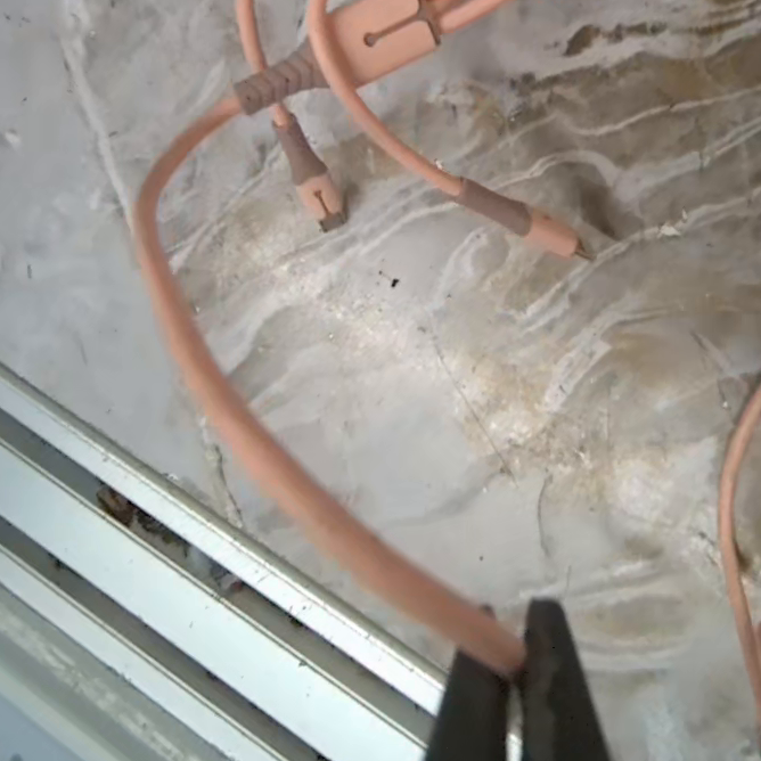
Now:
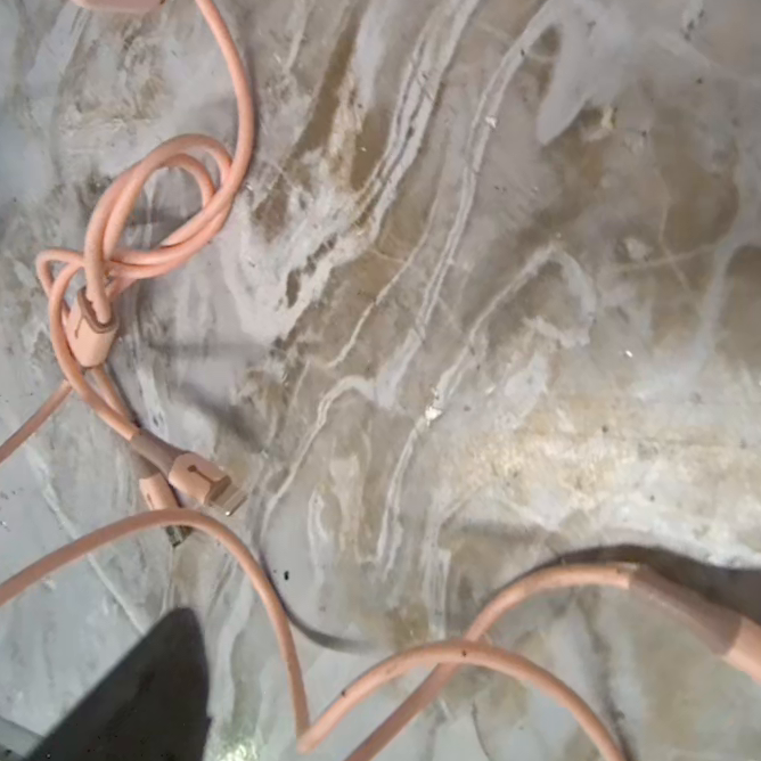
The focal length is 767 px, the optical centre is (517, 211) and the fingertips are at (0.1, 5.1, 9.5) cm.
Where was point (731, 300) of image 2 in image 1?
out of view
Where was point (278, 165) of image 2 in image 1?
out of view
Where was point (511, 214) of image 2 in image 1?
out of view
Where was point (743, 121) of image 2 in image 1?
out of view
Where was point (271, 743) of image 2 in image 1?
[270, 417]
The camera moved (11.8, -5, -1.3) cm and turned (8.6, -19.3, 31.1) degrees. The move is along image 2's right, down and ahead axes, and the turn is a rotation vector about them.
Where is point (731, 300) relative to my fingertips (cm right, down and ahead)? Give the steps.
Match in image 1: out of view, so can't triangulate
Depth by eye ≈ 13.9 cm
Right of the camera = (x - centre x) · depth / focal length = (731 - 517) · 13.9 / 767 = 3.9 cm
Down from the camera = (y - centre y) · depth / focal length = (300 - 211) · 13.9 / 767 = 1.6 cm
From the fingertips = (right, down, depth) - fingertips = (3.9, 1.6, 13.9) - (0.1, 5.1, 9.5) = (3.8, -3.5, 4.4) cm
Would the fingertips close on that exact spot? no
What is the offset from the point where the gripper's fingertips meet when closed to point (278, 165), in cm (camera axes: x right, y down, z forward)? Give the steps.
Match in image 1: out of view, so can't triangulate
Depth by eye ≈ 19.3 cm
Right of the camera = (x - centre x) · depth / focal length = (278 - 517) · 19.3 / 767 = -6.0 cm
Down from the camera = (y - centre y) · depth / focal length = (165 - 211) · 19.3 / 767 = -1.2 cm
From the fingertips = (right, down, depth) - fingertips = (-6.0, -1.2, 19.3) - (0.1, 5.1, 9.5) = (-6.1, -6.3, 9.8) cm
Would the fingertips close on that exact spot? no
